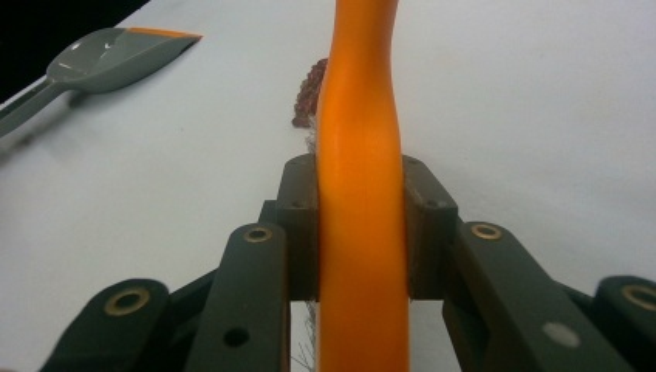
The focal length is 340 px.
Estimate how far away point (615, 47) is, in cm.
22.0
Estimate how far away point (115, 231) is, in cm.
25.4
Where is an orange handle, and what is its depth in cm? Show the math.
Location: (362, 272)
Edges: (319, 186), (401, 186)
Size in pixels = 401 - 319 = 82 px
Physical size ~ 2.1 cm
Depth = focal length * physical size / size in pixels = 340 * 2.1 / 82 = 8.7 cm
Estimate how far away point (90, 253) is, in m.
0.247
